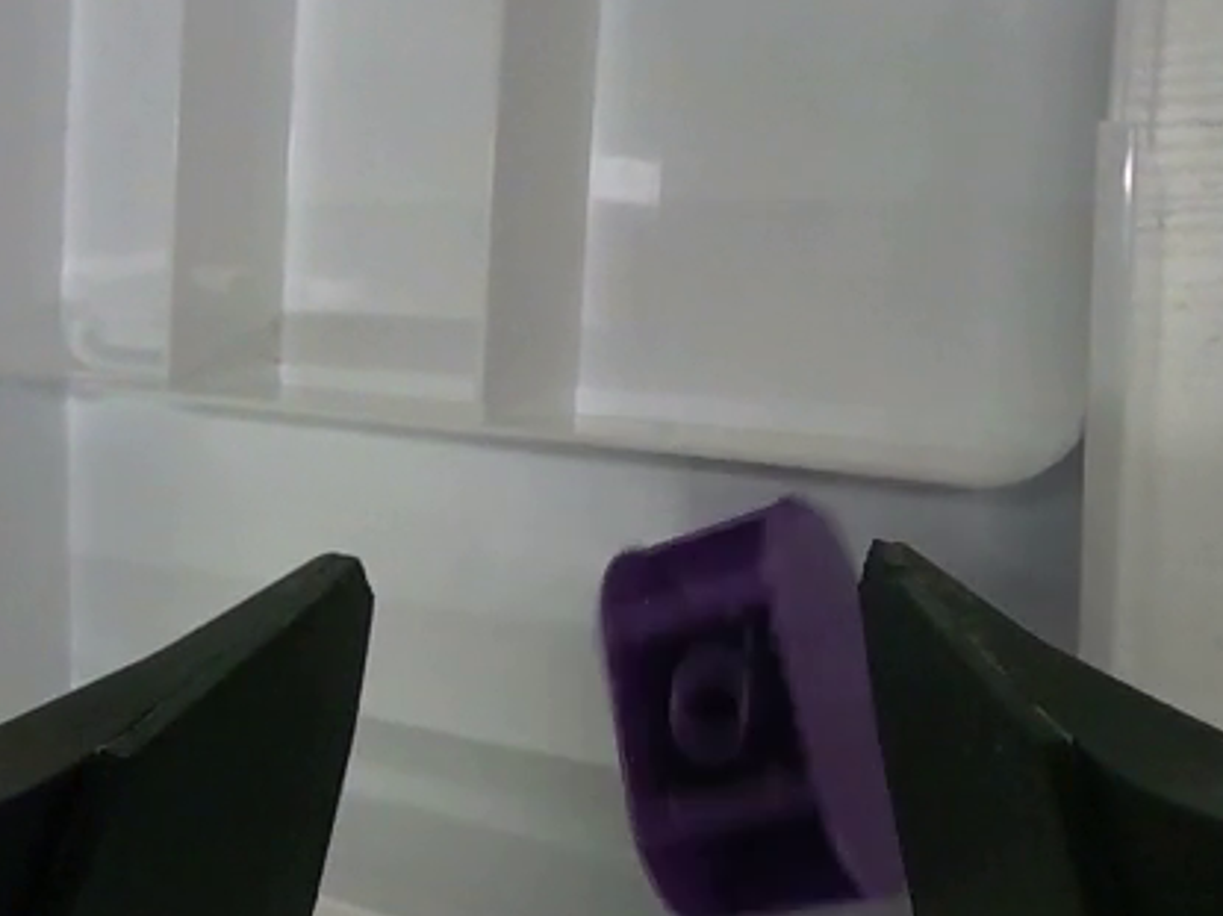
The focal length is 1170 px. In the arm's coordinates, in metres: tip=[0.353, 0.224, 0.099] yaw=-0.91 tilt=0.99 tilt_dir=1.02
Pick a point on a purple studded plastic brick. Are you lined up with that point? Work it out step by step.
Purple studded plastic brick: pixel (729, 622)
Where the gripper would land if lowered vertically: (724, 553)
Offset right in the image ≈ 0.002 m
Offset up in the image ≈ -0.010 m
Image right, in the arm's axes = (cos(yaw), sin(yaw)) = (cos(-0.91), sin(-0.91)) = (0.614, -0.790)
Image up, in the arm's axes = (-sin(yaw), cos(yaw)) = (0.790, 0.614)
Move = offset right · image right + offset up · image up = 0.002 · (0.614, -0.790) + (-0.010) · (0.790, 0.614) = (-0.007, -0.008) m
Target = tip + move = (0.353, 0.224) + (-0.007, -0.008) = (0.346, 0.216) m
Distance to move = √((-0.007)² + (-0.008)²) = 0.011 m
Lined up (within 0.02 m)? 0.011 < 0.02, so yes
